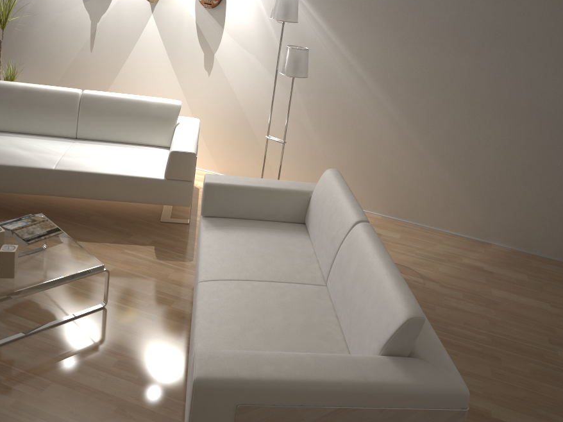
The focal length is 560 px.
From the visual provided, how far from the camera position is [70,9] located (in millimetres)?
4920

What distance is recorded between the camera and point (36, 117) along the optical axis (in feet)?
13.4

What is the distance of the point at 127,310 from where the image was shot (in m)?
3.04

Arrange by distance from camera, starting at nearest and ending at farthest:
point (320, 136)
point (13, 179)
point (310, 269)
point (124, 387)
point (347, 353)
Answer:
point (347, 353), point (124, 387), point (310, 269), point (13, 179), point (320, 136)

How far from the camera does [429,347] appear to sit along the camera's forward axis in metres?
2.09

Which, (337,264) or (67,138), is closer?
(337,264)

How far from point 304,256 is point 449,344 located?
0.93m

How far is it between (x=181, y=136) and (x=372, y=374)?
8.16ft

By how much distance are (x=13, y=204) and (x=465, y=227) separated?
10.9 feet

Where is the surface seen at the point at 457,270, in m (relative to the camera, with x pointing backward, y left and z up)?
(-3.95, -1.21, -0.40)

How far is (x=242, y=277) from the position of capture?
2.70 m

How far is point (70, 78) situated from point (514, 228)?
4078 millimetres

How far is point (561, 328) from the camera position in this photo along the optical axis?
345cm

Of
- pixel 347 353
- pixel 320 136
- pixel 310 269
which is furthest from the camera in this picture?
pixel 320 136

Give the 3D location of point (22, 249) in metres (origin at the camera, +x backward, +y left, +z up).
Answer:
(-2.95, 1.31, -0.19)

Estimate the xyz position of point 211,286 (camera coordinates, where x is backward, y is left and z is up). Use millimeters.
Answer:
(-2611, 310, -332)

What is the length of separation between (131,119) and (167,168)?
713mm

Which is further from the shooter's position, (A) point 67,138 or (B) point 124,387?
(A) point 67,138

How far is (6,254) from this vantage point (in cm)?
265

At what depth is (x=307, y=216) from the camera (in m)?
3.29

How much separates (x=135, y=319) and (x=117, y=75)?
2775mm

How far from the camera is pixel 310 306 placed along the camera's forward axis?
8.39 ft

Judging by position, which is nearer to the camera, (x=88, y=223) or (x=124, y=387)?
(x=124, y=387)
